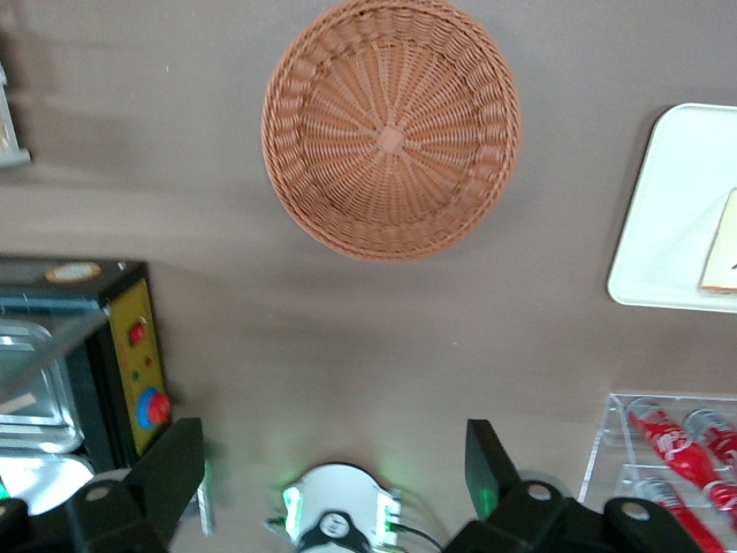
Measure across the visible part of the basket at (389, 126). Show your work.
True span ≈ 29.3 cm
Edge pixels: (261, 130), (519, 130)
Apparent span = 519 - 261 = 258 px
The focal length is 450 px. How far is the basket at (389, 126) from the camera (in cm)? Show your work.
Depth = focal length · true span / apparent span = 450 · 29.3 / 258 = 51.1 cm
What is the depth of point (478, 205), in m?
0.54
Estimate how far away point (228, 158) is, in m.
0.57
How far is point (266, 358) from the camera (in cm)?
67.8
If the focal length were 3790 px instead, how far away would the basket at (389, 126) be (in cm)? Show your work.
Depth = focal length · true span / apparent span = 3790 · 29.3 / 258 = 430.4 cm
